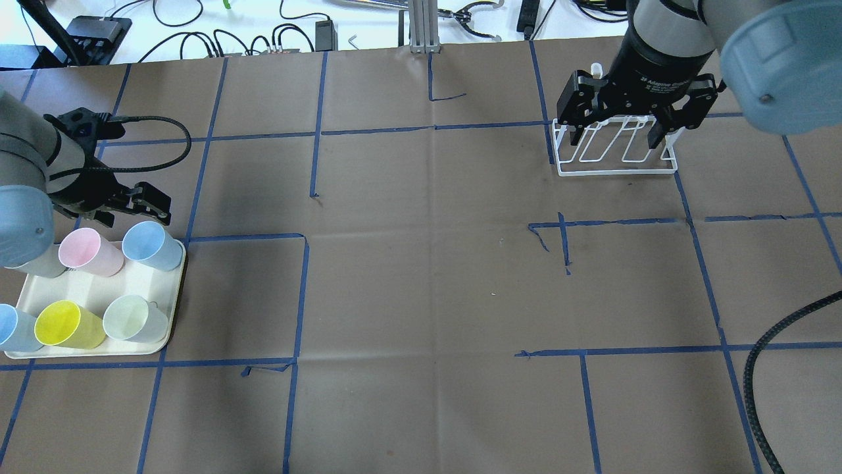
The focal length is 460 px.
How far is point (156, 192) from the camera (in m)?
0.655
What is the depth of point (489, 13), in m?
1.221
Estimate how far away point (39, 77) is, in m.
1.115
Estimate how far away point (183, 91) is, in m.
1.068
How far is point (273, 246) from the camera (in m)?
0.894
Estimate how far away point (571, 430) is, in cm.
72.7
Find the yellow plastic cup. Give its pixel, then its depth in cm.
(61, 322), 80.1 cm
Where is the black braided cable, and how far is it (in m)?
(797, 315), 0.339 m
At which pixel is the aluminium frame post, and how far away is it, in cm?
(423, 37), 102.9 cm
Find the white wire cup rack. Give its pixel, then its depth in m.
(616, 146), 0.935 m
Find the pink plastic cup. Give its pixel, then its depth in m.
(82, 248), 0.859 m
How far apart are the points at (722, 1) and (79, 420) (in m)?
1.014
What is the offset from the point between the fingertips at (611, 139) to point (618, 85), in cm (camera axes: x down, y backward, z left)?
-2.8, 11.3, 3.9
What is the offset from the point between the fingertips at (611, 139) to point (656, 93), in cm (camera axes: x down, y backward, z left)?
-1.4, 13.4, 1.3
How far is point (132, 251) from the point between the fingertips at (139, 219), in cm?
15.0
